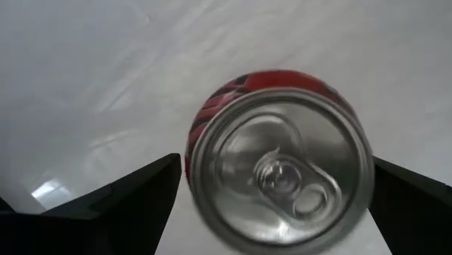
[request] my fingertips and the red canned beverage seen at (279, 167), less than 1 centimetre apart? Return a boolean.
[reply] false
